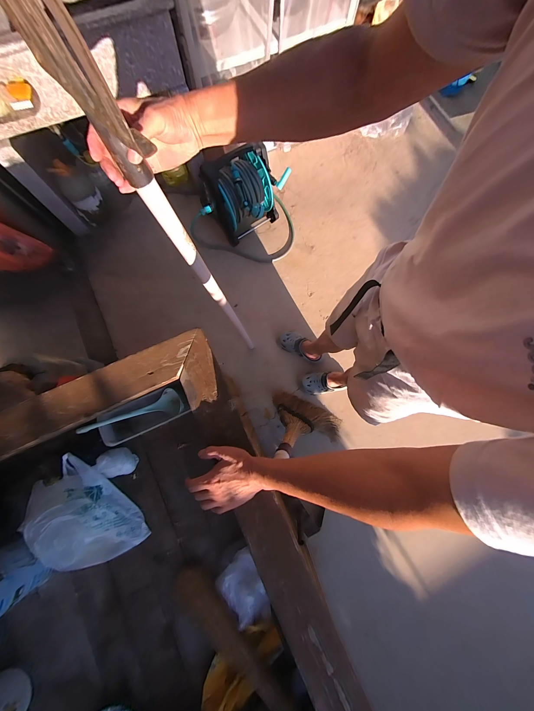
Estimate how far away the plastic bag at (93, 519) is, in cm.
56.6
